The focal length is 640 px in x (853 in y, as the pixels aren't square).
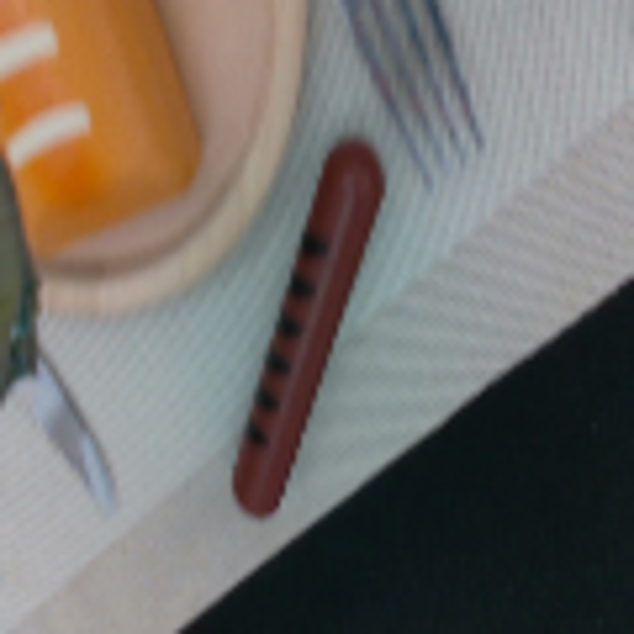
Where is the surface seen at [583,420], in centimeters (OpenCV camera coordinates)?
(9.4, 2.7, 22.9)

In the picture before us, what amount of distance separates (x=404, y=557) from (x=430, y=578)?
0.47 inches

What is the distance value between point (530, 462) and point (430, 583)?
5.4 cm

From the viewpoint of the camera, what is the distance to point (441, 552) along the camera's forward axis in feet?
0.815

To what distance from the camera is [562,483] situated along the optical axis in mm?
237

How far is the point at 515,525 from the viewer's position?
0.243 m

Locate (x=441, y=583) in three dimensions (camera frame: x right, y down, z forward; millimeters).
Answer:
(48, 78, 251)

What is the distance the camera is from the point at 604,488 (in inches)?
9.33

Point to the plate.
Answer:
(240, 150)

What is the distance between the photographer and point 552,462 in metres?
0.235

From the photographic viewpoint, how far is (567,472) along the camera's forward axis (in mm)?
236

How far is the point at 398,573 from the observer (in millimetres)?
253

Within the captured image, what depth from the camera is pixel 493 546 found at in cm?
24.6
